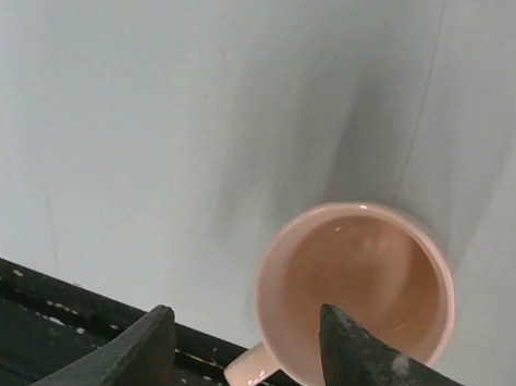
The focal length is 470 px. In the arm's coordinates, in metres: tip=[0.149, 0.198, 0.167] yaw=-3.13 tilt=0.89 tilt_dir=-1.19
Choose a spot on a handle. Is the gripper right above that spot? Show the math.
Handle: pixel (253, 368)
Where the gripper would land: (345, 273)
Offset right in the picture ≈ -0.029 m
Offset up in the picture ≈ -0.042 m
Picture right, in the arm's axes = (cos(yaw), sin(yaw)) = (cos(-3.13), sin(-3.13)) = (-1.000, -0.012)
Picture up, in the arm's axes = (-sin(yaw), cos(yaw)) = (0.012, -1.000)
Move = offset right · picture right + offset up · picture up = -0.029 · (-1.000, -0.012) + (-0.042) · (0.012, -1.000) = (0.028, 0.042) m
Target = tip + move = (0.149, 0.198) + (0.028, 0.042) = (0.177, 0.240) m
Length of the move = √(0.028² + 0.042²) = 0.050 m
Lined up (within 0.02 m)? 0.050 ≥ 0.02, so no
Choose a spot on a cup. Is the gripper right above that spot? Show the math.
Cup: pixel (352, 259)
Where the gripper would land: (345, 273)
Offset right in the picture ≈ 0.003 m
Offset up in the picture ≈ 0.009 m
Picture right, in the arm's axes = (cos(yaw), sin(yaw)) = (cos(-3.13), sin(-3.13)) = (-1.000, -0.012)
Picture up, in the arm's axes = (-sin(yaw), cos(yaw)) = (0.012, -1.000)
Move = offset right · picture right + offset up · picture up = 0.003 · (-1.000, -0.012) + 0.009 · (0.012, -1.000) = (-0.003, -0.009) m
Target = tip + move = (0.149, 0.198) + (-0.003, -0.009) = (0.146, 0.189) m
Length of the move = √((-0.003)² + (-0.009)²) = 0.009 m
Lined up (within 0.02 m)? 0.009 < 0.02, so yes
